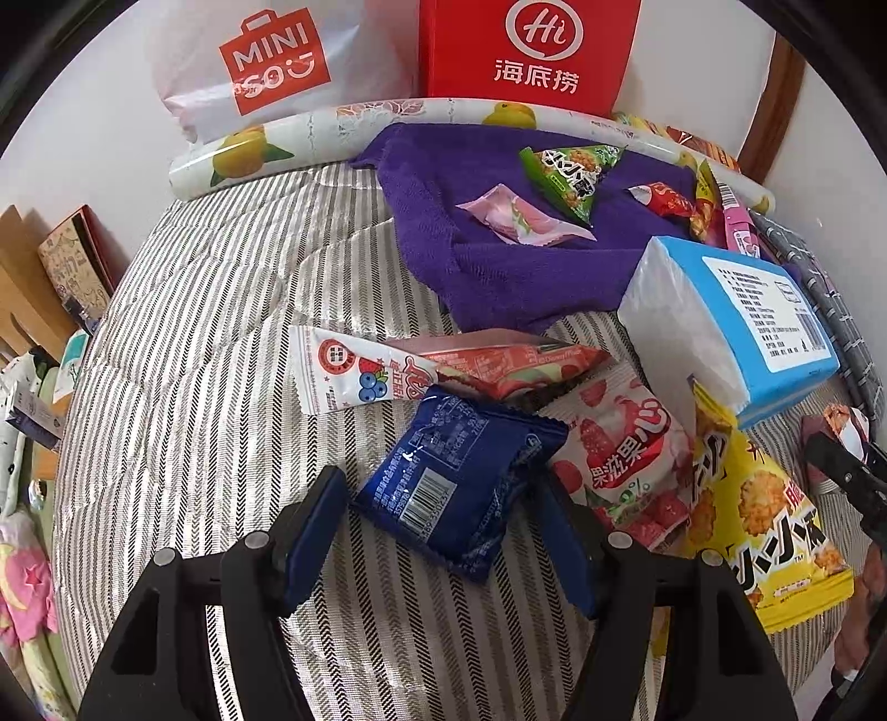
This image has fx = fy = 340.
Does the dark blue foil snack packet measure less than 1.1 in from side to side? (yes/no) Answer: no
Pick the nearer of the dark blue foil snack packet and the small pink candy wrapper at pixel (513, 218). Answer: the dark blue foil snack packet
